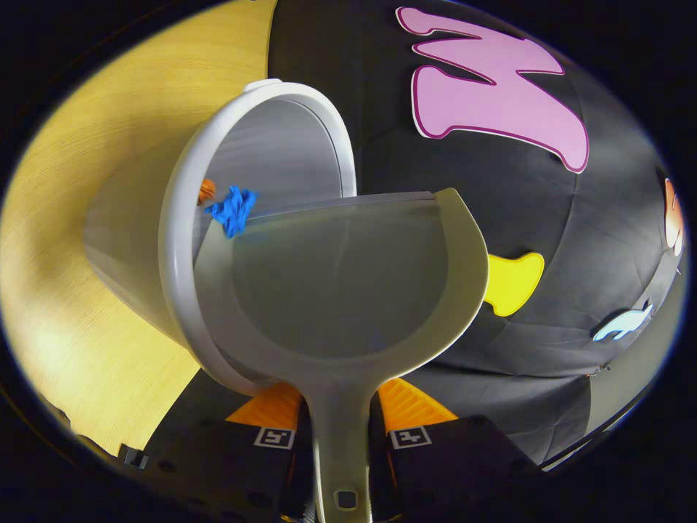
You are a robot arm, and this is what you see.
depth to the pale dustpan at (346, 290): 16.6 cm.
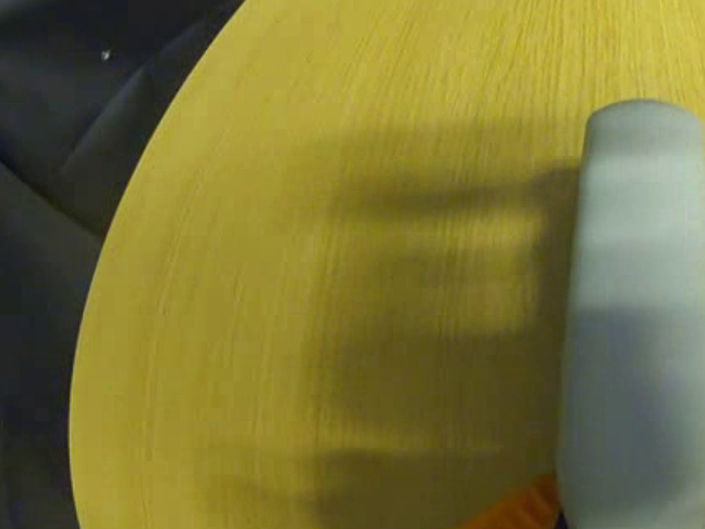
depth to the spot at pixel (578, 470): 9.8 cm.
